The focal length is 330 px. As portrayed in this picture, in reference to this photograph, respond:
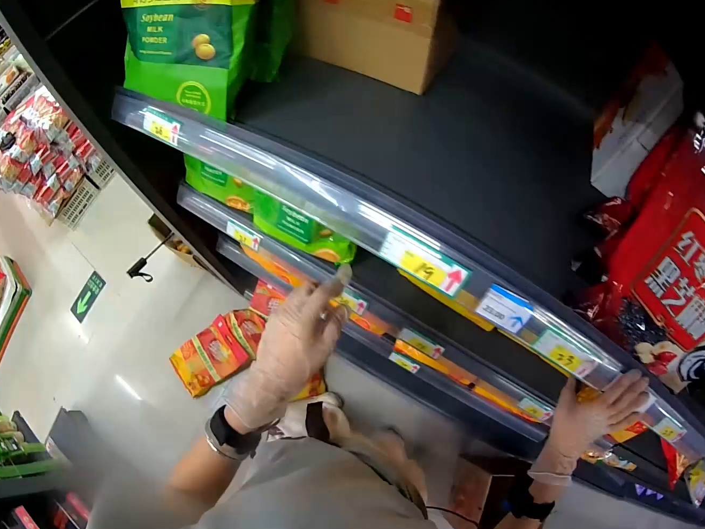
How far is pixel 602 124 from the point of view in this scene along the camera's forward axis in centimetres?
35.9

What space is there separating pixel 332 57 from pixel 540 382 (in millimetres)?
627

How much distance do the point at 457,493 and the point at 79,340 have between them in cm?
204.0

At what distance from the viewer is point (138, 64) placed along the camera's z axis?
31.1 centimetres

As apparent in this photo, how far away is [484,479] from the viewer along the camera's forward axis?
0.940 metres

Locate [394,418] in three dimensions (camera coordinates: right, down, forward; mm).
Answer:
(187, 636, 1266)

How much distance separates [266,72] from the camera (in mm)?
359

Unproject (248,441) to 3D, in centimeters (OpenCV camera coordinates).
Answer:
(-11.3, 19.9, 31.8)

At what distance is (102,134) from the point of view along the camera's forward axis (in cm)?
42.2

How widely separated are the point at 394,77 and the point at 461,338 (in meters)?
0.430

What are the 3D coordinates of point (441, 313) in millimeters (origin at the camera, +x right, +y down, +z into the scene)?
(156, 84, 557)

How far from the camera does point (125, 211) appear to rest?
180.1 cm

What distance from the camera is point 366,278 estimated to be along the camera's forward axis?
23.23 inches

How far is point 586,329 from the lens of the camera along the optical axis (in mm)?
278

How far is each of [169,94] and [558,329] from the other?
1.703ft

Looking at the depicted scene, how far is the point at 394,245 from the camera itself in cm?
32.2

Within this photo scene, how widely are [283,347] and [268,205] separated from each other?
0.299 meters
